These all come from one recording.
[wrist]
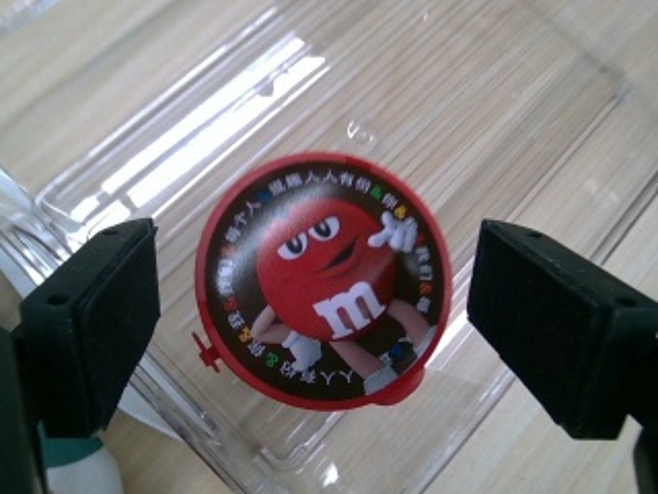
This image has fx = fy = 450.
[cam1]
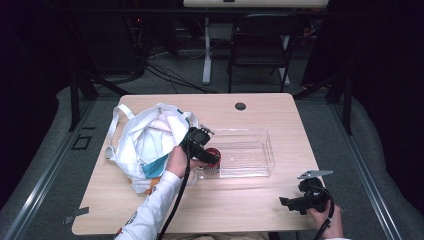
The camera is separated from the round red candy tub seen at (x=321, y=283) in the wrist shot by 10.1 cm.
